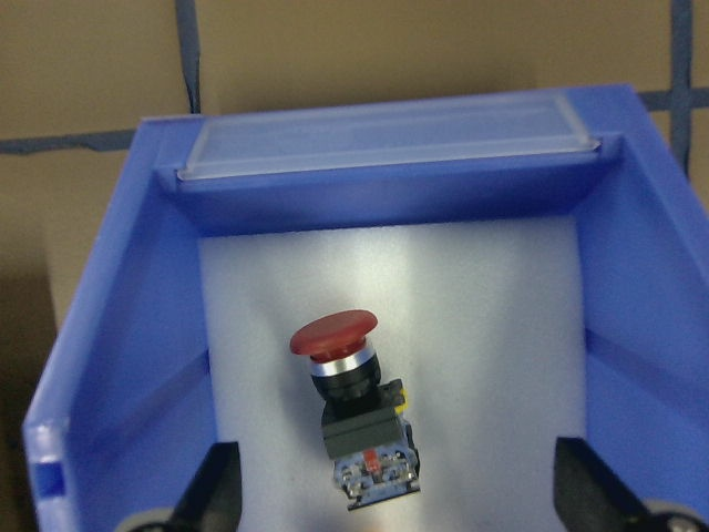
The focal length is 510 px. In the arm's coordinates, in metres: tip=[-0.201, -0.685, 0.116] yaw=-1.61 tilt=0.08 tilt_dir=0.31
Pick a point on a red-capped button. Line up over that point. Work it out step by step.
Red-capped button: pixel (334, 337)
Where the gripper would land: (390, 402)
Gap right in the picture ≈ -0.022 m
Gap up in the picture ≈ 0.029 m
Picture right, in the arm's axes = (cos(yaw), sin(yaw)) = (cos(-1.61), sin(-1.61)) = (-0.039, -0.999)
Picture up, in the arm's axes = (-sin(yaw), cos(yaw)) = (0.999, -0.039)
Move = gap right × picture right + gap up × picture up = -0.022 × (-0.039, -0.999) + 0.029 × (0.999, -0.039) = (0.030, 0.021) m
New position = tip + move = (-0.201, -0.685) + (0.030, 0.021) = (-0.171, -0.664) m
Distance to move = √(0.030² + 0.021²) = 0.037 m
Lined up to begin with (within 0.02 m)? 0.037 ≥ 0.02, so no
